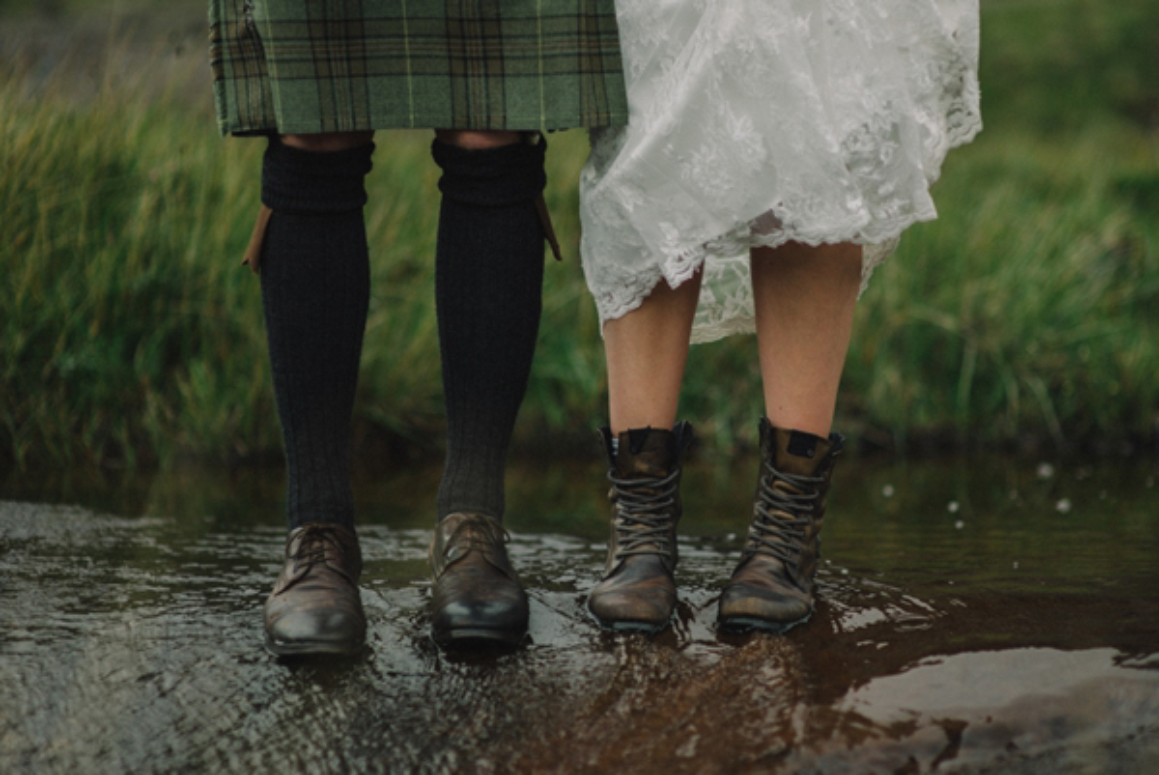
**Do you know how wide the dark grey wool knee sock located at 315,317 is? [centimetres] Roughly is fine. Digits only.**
11

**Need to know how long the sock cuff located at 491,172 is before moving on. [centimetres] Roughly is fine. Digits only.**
11

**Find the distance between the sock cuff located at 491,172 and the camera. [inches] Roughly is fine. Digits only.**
74

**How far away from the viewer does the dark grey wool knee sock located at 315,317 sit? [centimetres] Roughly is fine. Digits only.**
189

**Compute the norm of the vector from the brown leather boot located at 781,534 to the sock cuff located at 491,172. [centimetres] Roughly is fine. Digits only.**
51

